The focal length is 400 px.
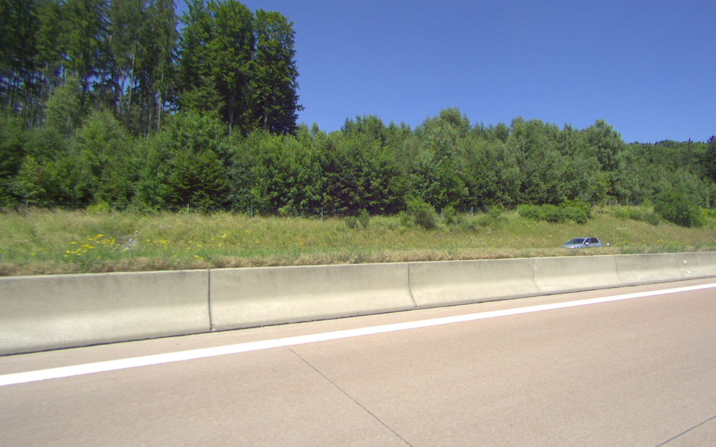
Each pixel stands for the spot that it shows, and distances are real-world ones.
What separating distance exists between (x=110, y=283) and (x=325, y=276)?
3.00 metres

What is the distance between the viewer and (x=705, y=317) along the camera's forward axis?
22.1ft

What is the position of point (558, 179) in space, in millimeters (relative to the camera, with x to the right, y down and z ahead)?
(31534, -6573, 62694)

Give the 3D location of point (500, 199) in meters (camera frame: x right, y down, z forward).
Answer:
(20.44, -3.32, 57.39)

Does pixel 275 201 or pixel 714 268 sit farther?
pixel 275 201

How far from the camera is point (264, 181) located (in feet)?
129

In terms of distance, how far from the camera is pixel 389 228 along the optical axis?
3598 centimetres

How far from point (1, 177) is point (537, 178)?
64.1 metres

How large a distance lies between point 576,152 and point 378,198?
4682cm

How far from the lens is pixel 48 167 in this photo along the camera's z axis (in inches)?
1237

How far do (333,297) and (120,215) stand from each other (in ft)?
93.4

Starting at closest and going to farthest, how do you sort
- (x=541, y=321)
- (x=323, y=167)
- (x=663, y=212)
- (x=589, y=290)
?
(x=541, y=321) < (x=589, y=290) < (x=323, y=167) < (x=663, y=212)

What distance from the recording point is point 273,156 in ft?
128

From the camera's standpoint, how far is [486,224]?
1718 inches

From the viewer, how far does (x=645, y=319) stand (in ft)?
21.7

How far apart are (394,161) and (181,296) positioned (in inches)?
1989

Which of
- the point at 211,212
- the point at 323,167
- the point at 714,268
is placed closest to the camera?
the point at 714,268

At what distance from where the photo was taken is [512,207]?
59004mm

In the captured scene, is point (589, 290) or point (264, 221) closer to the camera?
point (589, 290)

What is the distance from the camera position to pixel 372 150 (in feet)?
155

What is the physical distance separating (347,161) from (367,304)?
36.7 meters

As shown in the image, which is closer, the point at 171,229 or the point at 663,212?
the point at 171,229

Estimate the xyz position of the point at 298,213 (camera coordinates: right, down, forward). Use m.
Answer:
(-5.90, -0.92, 39.74)
